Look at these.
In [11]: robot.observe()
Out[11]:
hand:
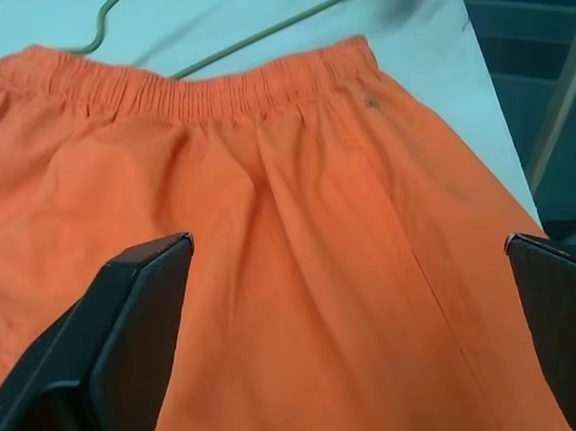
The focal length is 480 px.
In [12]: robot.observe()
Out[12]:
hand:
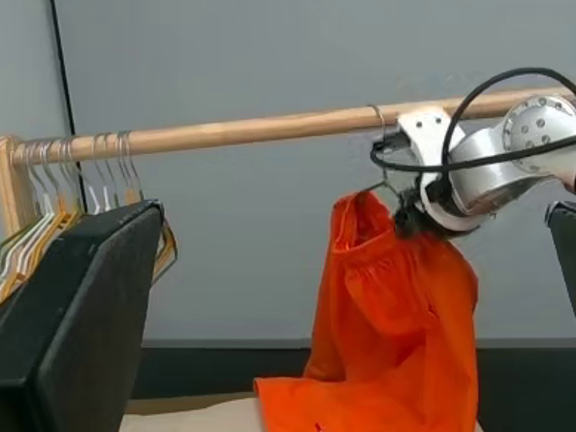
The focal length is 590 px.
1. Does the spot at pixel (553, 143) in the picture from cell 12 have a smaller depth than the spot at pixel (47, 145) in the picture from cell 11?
No.
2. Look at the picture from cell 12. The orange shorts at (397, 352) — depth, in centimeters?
Approximately 61.8 cm.
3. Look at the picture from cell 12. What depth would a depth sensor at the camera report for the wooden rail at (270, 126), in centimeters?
Approximately 64.8 cm.
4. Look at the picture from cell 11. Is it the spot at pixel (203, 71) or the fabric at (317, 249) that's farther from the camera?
The spot at pixel (203, 71).
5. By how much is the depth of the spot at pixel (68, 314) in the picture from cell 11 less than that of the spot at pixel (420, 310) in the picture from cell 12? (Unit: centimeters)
51.6 cm.
